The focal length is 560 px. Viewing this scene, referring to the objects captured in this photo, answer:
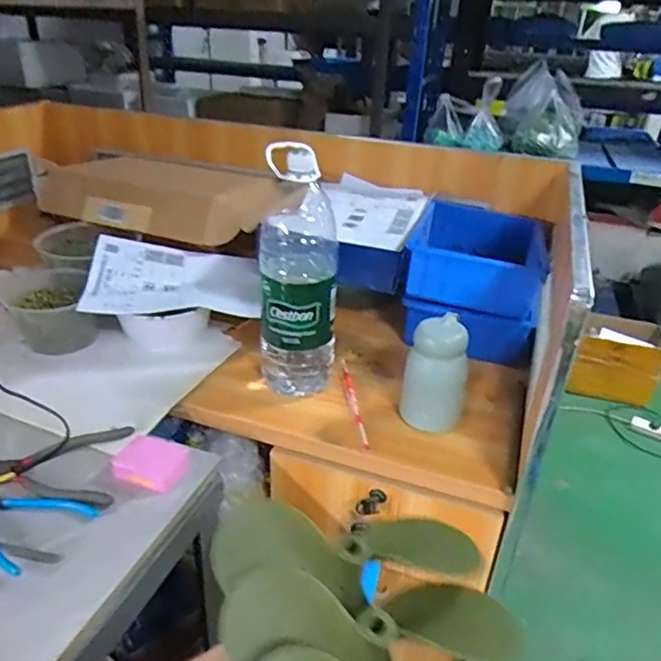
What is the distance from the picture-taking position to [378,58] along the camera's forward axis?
2180 millimetres

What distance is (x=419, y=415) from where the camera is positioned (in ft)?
2.40

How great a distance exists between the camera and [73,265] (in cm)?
93.3

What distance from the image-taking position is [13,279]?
103.8 centimetres

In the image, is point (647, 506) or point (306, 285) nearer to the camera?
point (306, 285)

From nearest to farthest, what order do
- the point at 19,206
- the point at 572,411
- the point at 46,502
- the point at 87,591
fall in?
the point at 87,591
the point at 46,502
the point at 19,206
the point at 572,411

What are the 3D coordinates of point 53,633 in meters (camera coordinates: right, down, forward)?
(-0.243, 0.266, 0.493)

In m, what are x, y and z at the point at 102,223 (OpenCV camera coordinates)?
(-0.407, -0.190, 1.003)

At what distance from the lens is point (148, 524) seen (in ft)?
1.95

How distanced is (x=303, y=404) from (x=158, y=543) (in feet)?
0.89

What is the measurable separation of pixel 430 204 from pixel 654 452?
1.48m

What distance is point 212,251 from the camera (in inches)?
38.62

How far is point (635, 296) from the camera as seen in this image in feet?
8.42

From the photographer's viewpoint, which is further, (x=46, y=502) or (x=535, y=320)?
(x=535, y=320)

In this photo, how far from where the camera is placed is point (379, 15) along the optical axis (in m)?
2.05

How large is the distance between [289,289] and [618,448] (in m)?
1.71

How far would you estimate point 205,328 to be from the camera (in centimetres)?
90.4

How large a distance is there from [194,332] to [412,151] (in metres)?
0.54

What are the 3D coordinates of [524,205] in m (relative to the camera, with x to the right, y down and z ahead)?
(0.375, -0.241, 1.085)

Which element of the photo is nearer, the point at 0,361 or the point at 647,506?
the point at 0,361

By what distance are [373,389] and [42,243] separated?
641 mm

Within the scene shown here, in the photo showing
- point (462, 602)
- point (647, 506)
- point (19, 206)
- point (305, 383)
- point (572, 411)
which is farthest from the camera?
point (572, 411)

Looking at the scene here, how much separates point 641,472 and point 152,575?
184.1cm
